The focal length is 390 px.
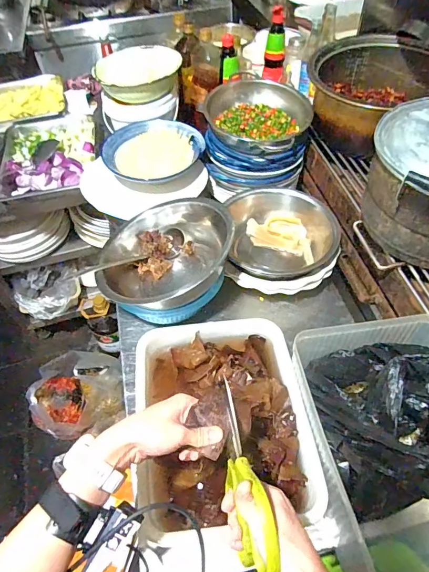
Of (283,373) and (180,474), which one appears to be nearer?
(180,474)

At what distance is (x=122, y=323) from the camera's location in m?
0.832

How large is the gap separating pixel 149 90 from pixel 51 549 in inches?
38.93

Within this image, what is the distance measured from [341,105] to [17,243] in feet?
3.631

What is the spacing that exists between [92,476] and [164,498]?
0.750ft

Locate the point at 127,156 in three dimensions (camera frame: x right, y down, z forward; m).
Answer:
(-0.216, -0.322, 0.975)

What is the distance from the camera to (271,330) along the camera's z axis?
0.719 m

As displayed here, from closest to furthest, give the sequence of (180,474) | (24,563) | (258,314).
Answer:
(24,563), (180,474), (258,314)

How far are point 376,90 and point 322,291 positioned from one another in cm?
60.3

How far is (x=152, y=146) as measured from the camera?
0.984 meters

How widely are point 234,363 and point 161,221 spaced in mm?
380

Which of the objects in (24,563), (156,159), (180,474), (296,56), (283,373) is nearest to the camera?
(24,563)

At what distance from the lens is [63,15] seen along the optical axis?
1992mm

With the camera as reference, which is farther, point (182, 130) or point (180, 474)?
point (182, 130)

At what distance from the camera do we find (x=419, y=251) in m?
0.703

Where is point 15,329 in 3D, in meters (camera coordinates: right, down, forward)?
(-0.861, 0.189, 1.677)

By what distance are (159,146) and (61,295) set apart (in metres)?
0.776

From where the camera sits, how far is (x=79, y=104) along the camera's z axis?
1.347m

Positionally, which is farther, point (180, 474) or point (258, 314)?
point (258, 314)

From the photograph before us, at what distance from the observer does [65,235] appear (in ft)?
4.658

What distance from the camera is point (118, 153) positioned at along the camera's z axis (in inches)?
38.31

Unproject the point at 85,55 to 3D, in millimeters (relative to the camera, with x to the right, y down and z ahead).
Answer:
(-663, -1185, 2027)

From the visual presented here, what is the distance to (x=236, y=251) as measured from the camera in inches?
37.18
